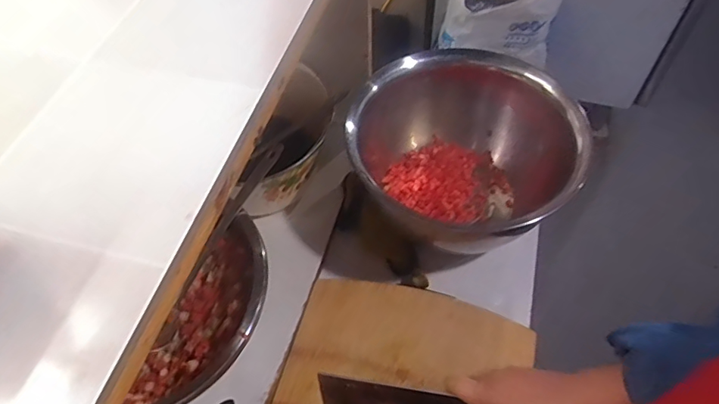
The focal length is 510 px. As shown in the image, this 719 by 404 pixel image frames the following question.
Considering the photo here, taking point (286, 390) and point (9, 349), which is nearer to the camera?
point (9, 349)

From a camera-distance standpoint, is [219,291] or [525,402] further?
[219,291]

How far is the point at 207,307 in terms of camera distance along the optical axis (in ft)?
2.012

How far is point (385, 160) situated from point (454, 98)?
0.443ft

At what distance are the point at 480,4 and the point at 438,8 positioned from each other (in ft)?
0.887

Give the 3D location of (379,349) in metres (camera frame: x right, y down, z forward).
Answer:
(0.024, 0.175, 0.608)

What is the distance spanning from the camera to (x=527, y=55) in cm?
156.8

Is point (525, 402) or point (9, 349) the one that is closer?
point (9, 349)

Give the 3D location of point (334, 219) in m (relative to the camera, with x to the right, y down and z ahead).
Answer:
(-0.036, 0.024, 0.736)

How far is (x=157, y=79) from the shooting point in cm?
39.8

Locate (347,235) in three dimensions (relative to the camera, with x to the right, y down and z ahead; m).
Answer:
(-0.017, 0.048, 0.730)

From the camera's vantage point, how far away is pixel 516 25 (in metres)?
1.475

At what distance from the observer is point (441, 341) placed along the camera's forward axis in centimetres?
61.7

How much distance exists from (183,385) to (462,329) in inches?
12.68

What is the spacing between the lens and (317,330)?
0.627m

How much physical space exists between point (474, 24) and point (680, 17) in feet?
2.480

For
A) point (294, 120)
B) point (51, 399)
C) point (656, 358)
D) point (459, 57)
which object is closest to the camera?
point (51, 399)

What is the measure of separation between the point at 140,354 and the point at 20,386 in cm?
5.8

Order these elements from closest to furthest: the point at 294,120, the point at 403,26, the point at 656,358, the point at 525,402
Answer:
the point at 656,358
the point at 525,402
the point at 294,120
the point at 403,26

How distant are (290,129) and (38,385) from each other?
22.13 inches

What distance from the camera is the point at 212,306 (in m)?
0.611

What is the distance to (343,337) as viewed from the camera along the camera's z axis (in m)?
0.620

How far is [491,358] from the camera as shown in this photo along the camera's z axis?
60.5cm
